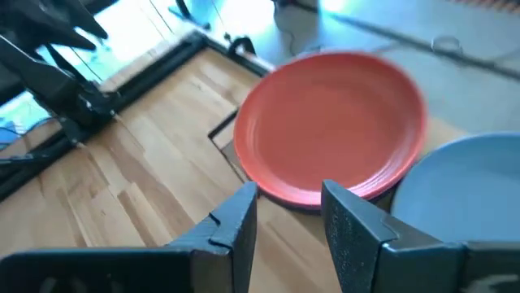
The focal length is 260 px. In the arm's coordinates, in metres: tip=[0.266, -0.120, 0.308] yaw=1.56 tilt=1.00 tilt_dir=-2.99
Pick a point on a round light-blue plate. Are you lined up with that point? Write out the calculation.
Round light-blue plate: pixel (476, 191)
Where the gripper would land if lowered vertically: (331, 290)
Error right in the image ≈ 0.144 m
Error up in the image ≈ 0.054 m
Image right, in the arm's axes = (cos(yaw), sin(yaw)) = (cos(1.56), sin(1.56)) = (0.011, 1.000)
Image up, in the arm's axes = (-sin(yaw), cos(yaw)) = (-1.000, 0.011)
Move = error right · image right + error up · image up = 0.144 · (0.011, 1.000) + 0.054 · (-1.000, 0.011) = (-0.052, 0.145) m
New position = tip + move = (0.266, -0.120) + (-0.052, 0.145) = (0.214, 0.025) m
Distance to move = √((-0.052)² + 0.145²) = 0.154 m
Lined up (within 0.02 m)? 0.154 ≥ 0.02, so no
